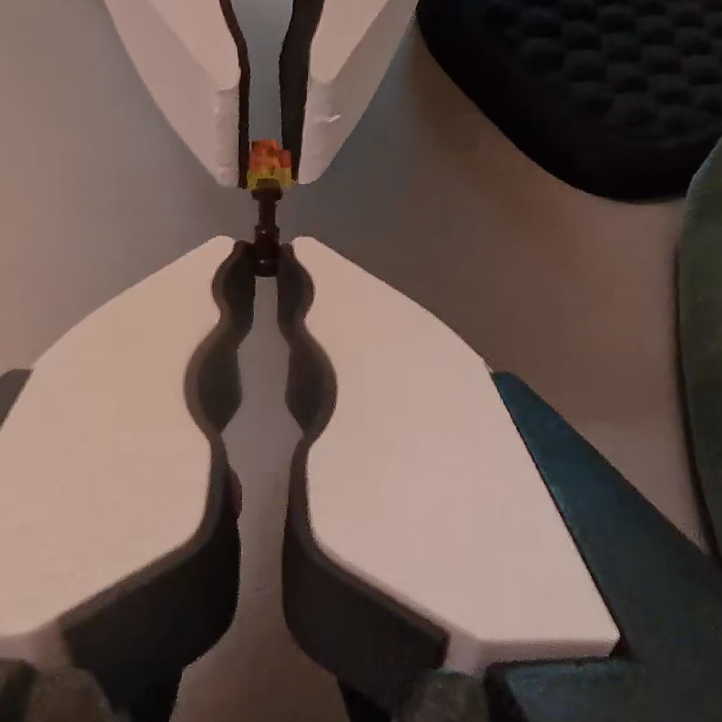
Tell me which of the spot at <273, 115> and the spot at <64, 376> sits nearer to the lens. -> the spot at <64, 376>
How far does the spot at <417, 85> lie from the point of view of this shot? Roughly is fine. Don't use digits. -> twenty-six centimetres
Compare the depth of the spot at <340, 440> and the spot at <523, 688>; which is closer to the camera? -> the spot at <523, 688>
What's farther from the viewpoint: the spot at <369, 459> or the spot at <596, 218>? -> the spot at <596, 218>
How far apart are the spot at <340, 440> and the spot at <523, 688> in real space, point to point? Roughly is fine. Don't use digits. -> three centimetres
